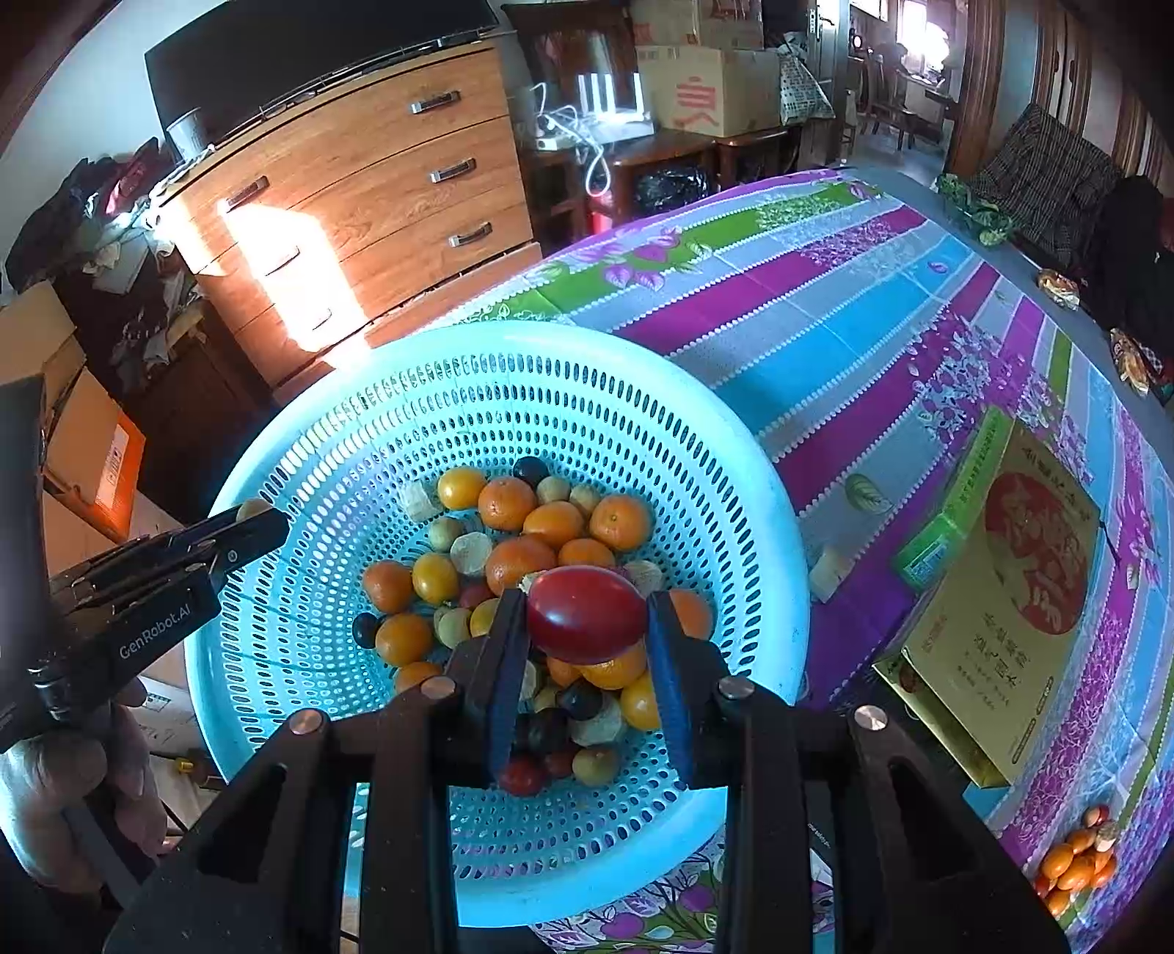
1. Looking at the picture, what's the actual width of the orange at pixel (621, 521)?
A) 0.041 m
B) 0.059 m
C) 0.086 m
A) 0.041 m
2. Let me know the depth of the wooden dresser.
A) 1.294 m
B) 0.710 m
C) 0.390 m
B) 0.710 m
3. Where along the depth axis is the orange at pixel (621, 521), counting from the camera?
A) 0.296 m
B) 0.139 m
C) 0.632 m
A) 0.296 m
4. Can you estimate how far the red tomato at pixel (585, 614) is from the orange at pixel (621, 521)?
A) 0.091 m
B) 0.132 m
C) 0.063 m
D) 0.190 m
D) 0.190 m
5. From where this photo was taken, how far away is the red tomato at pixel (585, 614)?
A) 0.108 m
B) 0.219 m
A) 0.108 m
